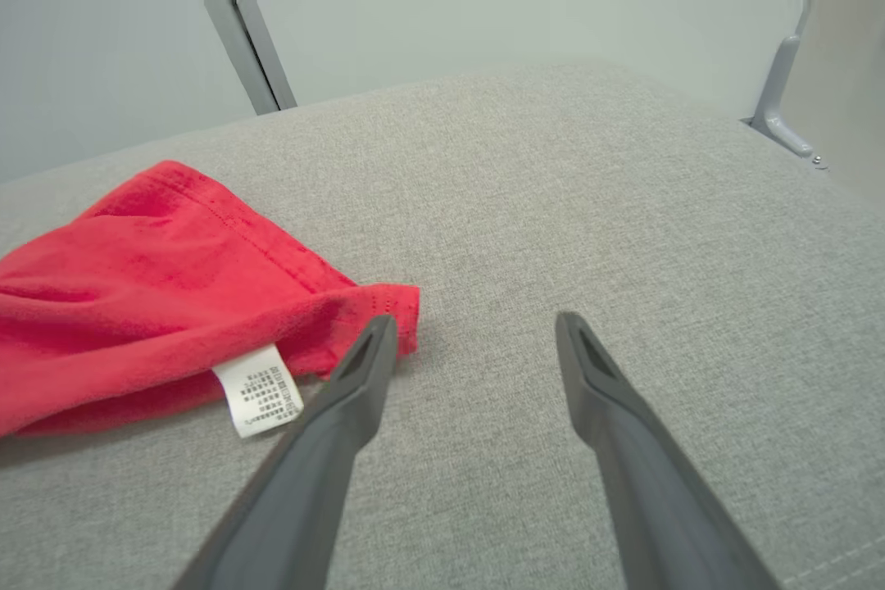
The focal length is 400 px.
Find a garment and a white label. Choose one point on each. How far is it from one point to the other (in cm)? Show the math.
Garment: at (88, 330), depth ≈ 17.5 cm
White label: at (259, 386), depth ≈ 15.9 cm
Gap in the image plane ≈ 9.0 cm
Depth gap = 17.5 - 15.9 = 1.6 cm
Total distance = √(gap in the image plane² + depth gap²) = √(9.0² + 1.6²) = 9.1 cm
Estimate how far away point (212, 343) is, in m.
0.157
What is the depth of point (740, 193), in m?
0.234
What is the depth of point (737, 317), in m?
0.177
